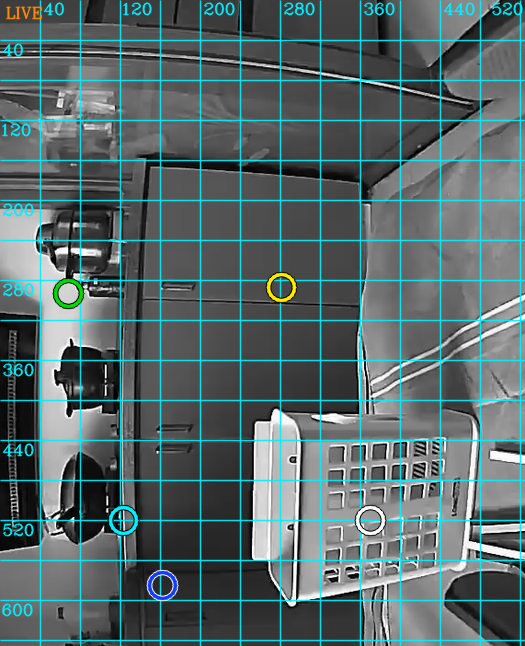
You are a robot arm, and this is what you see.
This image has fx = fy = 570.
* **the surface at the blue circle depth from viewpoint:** 4.9 ft
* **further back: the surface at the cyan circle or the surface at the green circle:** the surface at the green circle
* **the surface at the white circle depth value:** 1.3 ft
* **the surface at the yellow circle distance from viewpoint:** 5.7 ft
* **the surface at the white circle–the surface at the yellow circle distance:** 4.5 ft
